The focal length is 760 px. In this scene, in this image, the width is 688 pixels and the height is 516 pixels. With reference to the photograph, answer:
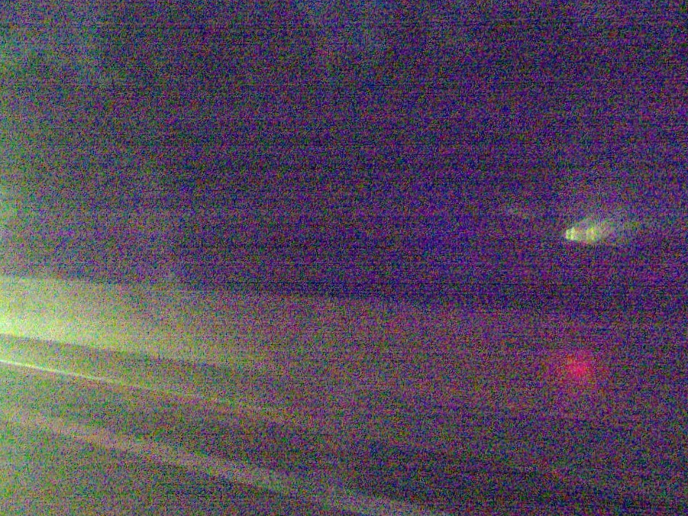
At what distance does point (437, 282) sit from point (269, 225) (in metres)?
1.98

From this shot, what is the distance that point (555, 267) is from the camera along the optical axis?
22.0 ft

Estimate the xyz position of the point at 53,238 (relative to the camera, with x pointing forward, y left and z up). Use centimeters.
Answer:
(933, 373, 23)

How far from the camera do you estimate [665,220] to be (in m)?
6.32

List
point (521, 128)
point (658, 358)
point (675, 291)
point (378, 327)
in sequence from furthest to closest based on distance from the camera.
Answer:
point (521, 128), point (675, 291), point (378, 327), point (658, 358)

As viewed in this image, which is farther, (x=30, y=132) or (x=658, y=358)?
(x=658, y=358)

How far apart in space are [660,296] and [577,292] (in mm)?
566

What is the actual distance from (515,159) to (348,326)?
98.3ft

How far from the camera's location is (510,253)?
6865mm

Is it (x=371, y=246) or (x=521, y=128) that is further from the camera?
(x=521, y=128)

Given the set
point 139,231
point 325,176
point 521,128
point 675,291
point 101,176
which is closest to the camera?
point 675,291

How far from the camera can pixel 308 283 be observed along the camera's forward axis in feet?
21.5

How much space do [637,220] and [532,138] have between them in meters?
28.7

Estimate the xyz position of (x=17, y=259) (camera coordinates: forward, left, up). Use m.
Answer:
(8.66, 3.92, -0.04)

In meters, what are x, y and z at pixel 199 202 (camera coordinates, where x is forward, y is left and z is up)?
(8.53, 1.64, 0.61)

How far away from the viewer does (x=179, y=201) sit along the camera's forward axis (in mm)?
8775

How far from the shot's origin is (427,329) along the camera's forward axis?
208 inches

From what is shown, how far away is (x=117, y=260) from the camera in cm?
801

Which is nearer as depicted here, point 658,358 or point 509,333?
point 658,358

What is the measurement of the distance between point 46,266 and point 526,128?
28.6m

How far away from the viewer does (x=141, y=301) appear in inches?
261

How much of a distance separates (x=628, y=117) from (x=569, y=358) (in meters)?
31.2

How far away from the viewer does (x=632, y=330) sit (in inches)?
186
